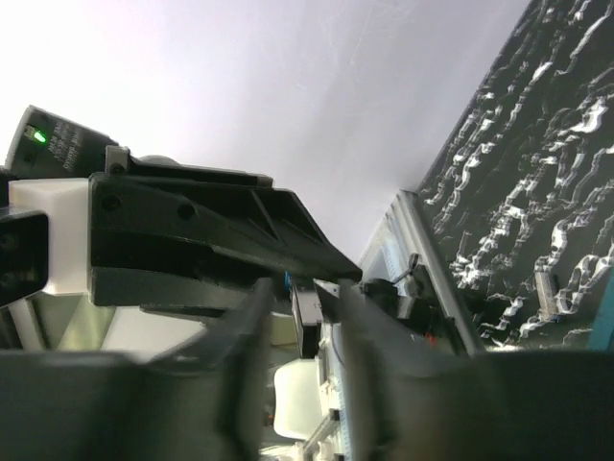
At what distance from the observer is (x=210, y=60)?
0.636m

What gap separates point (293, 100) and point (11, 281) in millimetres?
599

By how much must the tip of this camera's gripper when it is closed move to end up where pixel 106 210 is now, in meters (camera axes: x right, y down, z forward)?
(-0.089, -0.030, 0.016)

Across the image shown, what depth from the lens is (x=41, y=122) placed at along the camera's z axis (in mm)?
217

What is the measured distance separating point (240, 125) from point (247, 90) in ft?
0.230

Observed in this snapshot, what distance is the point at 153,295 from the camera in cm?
18.0

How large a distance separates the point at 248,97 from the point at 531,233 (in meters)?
0.511

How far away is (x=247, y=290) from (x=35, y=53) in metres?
0.694

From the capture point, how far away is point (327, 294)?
0.163 m

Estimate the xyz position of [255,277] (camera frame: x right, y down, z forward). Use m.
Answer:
(-0.027, 0.020, 0.181)

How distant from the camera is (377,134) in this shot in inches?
29.54

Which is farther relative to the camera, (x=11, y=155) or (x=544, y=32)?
(x=544, y=32)

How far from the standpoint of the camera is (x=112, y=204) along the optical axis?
16.5cm

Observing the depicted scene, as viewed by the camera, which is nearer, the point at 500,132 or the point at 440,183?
the point at 500,132

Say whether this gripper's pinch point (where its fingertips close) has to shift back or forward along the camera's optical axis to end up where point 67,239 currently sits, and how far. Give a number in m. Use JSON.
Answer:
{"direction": "forward", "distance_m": 0.034}

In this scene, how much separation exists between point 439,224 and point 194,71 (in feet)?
1.676

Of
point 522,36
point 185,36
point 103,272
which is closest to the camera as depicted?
point 103,272

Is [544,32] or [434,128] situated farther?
[434,128]

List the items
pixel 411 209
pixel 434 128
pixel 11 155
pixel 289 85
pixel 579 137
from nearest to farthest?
1. pixel 11 155
2. pixel 579 137
3. pixel 289 85
4. pixel 434 128
5. pixel 411 209

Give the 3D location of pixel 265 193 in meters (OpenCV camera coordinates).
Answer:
(-0.025, -0.022, 0.206)

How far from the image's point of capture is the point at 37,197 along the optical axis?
173 mm

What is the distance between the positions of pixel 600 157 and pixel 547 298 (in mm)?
167

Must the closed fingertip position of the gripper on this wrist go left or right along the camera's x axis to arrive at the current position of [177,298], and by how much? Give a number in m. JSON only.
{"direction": "left", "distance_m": 0.063}

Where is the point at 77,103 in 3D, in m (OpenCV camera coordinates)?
(-0.422, -0.237, 0.671)

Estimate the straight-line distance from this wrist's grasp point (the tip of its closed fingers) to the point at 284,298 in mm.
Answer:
27

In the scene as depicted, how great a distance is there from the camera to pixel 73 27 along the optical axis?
59.2 centimetres

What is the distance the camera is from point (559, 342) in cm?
41.5
